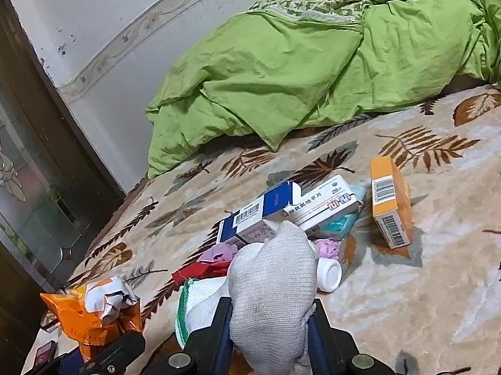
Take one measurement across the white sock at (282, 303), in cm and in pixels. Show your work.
Real size: about 3.3 cm
Edges: (232, 299), (315, 307)
Apparent size = sqrt((315 - 232)^2 + (307 - 299)^2) = 83 px
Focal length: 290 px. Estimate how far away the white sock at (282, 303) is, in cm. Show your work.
Distance from the camera = focal length * real size / apparent size = 290 * 3.3 / 83 = 11.5 cm
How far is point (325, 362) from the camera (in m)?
0.08
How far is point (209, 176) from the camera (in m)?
0.61
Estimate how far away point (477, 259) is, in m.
0.20
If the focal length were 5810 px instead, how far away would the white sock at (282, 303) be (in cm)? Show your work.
Distance from the camera = focal length * real size / apparent size = 5810 * 3.3 / 83 = 231.0 cm
